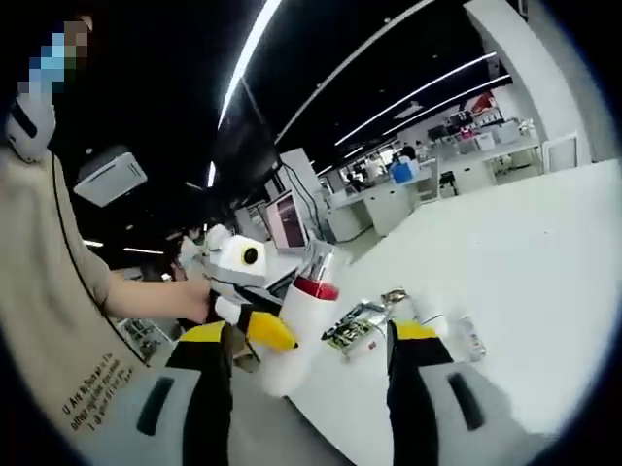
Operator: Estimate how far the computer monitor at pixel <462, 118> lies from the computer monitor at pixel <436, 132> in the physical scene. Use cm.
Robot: 87.5
